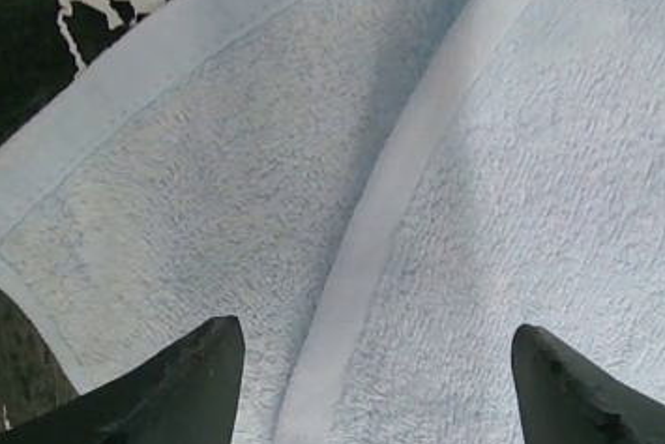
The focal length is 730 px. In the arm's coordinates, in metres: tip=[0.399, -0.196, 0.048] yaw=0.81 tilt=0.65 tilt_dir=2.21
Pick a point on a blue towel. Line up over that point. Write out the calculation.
Blue towel: at (319, 141)
Spot straight below the gripper: (360, 296)
Offset right in the image ≈ -0.010 m
Offset up in the image ≈ 0.039 m
Image right, in the arm's axes = (cos(yaw), sin(yaw)) = (cos(0.81), sin(0.81)) = (0.689, 0.724)
Image up, in the arm's axes = (-sin(yaw), cos(yaw)) = (-0.724, 0.689)
Move = offset right × image right + offset up × image up = -0.010 × (0.689, 0.724) + 0.039 × (-0.724, 0.689) = (-0.035, 0.020) m
New position = tip + move = (0.399, -0.196) + (-0.035, 0.020) = (0.364, -0.176) m
Length of the move = √((-0.035)² + 0.020²) = 0.040 m
Already lined up (within 0.02 m)? 0.040 ≥ 0.02, so no
